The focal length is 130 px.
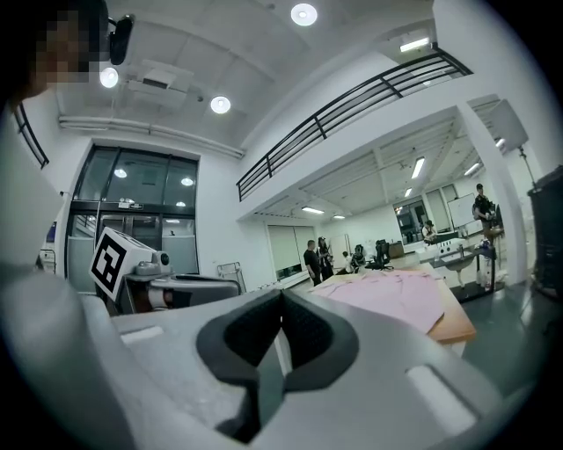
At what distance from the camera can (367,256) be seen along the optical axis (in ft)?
19.74

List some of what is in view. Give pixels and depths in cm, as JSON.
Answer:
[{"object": "pink shirt", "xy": [397, 295], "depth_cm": 53.8}]

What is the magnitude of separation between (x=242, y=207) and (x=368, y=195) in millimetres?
4532

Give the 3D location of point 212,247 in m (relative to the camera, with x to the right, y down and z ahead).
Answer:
(-1.896, 0.596, 3.328)

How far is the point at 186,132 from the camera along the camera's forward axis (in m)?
3.10

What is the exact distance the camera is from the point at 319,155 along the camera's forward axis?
2.04 m

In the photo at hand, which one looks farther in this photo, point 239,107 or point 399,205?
point 399,205

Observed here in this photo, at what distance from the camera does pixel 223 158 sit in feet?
13.74

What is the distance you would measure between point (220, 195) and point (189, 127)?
2543 mm

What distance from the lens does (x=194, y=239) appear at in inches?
129.29

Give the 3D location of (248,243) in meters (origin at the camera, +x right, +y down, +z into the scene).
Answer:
(-1.087, 0.564, 4.155)

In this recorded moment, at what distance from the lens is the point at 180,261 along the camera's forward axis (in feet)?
9.44

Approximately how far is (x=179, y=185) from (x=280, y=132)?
3.27m

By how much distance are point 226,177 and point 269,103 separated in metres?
2.65

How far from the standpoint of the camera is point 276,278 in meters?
4.56

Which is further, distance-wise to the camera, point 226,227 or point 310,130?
point 226,227

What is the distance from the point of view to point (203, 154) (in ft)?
12.05

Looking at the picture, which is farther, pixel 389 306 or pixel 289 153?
pixel 289 153
